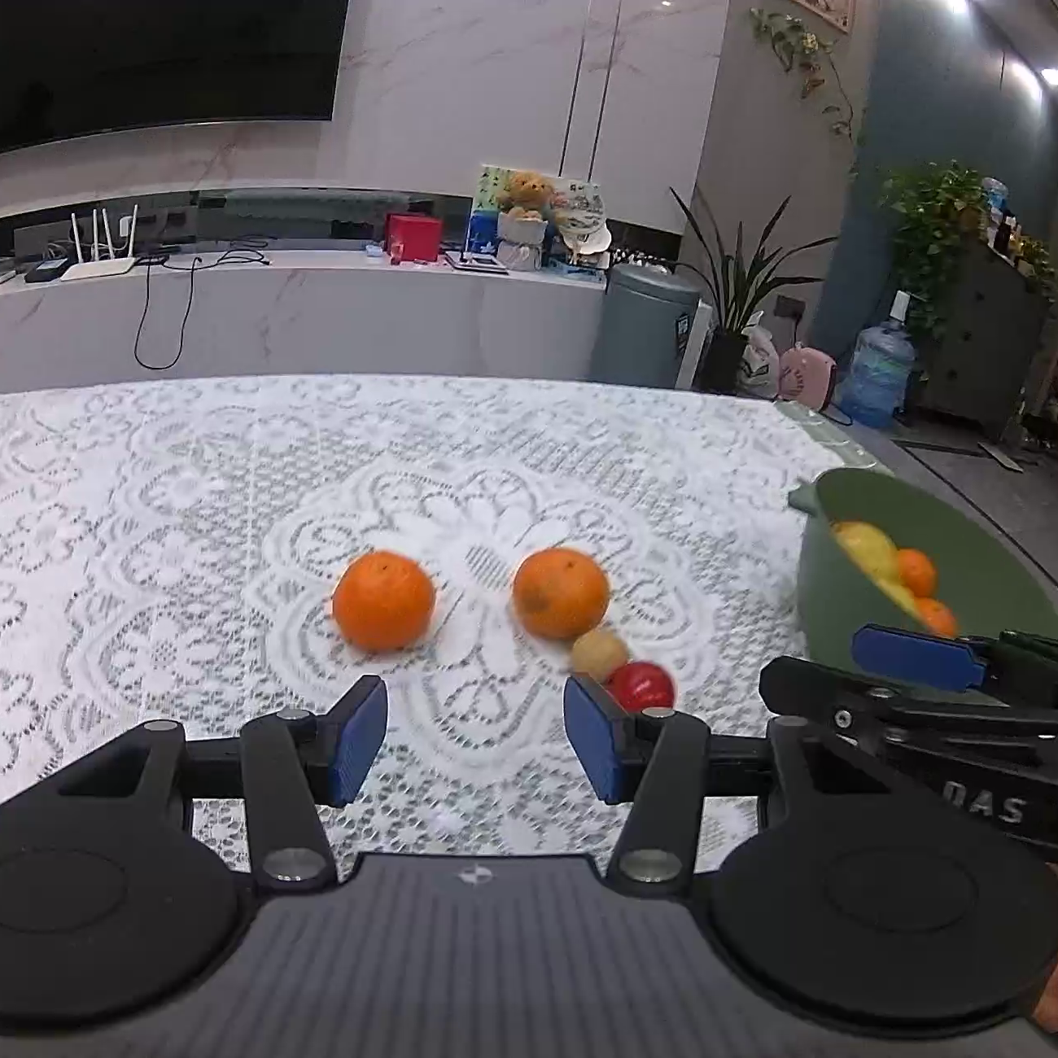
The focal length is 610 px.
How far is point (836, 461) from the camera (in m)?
0.57
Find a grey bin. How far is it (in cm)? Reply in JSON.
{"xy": [649, 310], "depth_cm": 144.5}
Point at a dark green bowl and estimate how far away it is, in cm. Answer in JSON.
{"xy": [984, 585], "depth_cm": 31.2}
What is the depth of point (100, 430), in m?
0.41
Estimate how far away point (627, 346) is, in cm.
152.6
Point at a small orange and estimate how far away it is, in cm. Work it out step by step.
Position in the image: (382, 604)
Edge pixels: (361, 648), (406, 557)
Span in the image = √((406 - 361)² + (648 - 557)²) = 102 px
Real span ≈ 4.6 cm
Distance from the camera = focal length · real span / span in the image = 610 · 4.6 / 102 = 27.5 cm
